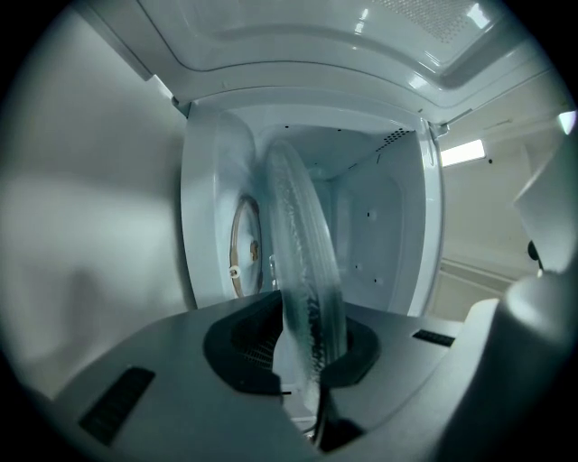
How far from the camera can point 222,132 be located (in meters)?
0.080

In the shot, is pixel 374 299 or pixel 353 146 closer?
pixel 353 146

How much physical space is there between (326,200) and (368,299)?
232 mm

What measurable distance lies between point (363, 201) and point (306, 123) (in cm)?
16.6

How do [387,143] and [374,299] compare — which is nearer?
[387,143]

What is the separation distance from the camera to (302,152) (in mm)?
192

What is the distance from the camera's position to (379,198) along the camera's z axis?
0.551 ft

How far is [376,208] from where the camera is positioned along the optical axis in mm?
183

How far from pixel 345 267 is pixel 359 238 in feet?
0.280

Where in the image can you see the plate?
(302, 253)

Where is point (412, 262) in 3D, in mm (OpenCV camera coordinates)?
(121, 31, 106)

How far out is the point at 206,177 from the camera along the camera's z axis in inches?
3.02

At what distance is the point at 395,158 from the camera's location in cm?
11.6

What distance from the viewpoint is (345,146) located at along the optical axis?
0.152 m

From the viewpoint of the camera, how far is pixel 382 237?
0.172 metres

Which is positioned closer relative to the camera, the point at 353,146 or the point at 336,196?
the point at 353,146

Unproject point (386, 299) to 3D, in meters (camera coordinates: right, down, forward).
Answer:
(0.130, 0.092, 0.149)

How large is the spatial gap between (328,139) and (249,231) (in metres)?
0.162
